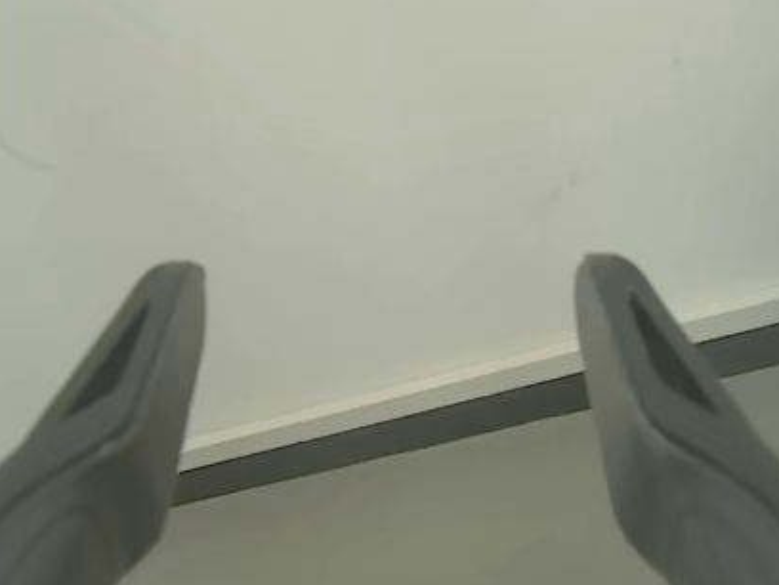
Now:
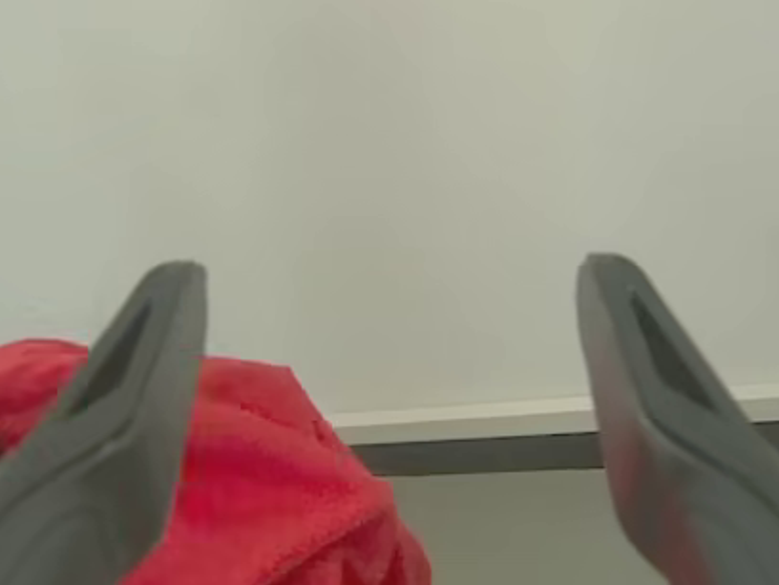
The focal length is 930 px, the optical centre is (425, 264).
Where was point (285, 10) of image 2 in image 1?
[74, 74]
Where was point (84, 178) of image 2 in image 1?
out of view
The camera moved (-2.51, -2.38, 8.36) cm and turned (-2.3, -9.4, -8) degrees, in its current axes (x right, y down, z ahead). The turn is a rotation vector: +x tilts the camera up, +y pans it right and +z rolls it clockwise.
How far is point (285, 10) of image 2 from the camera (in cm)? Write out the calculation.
Match in image 1: (74, 74)
Lens distortion: small
With the camera's turn undone = (74, 74) rotated by (2.3, 9.4, 8) degrees = (267, 9)
Parallax in x = 267 - 285 = -18 px
Pixels from centre = 267 - 425 = -158 px
Depth = (focal length × move right - pixels from centre × move ahead) / parallax = (930 × (-2.51) - (-158) × 8.36) / (-18) = (-2334.3 - (-1320.88)) / (-18) = -1013.42 / (-18) = 56.3 cm
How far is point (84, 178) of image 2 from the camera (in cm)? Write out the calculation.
Match in image 1: out of view, so can't triangulate
Estimated depth ≈ 68.2 cm
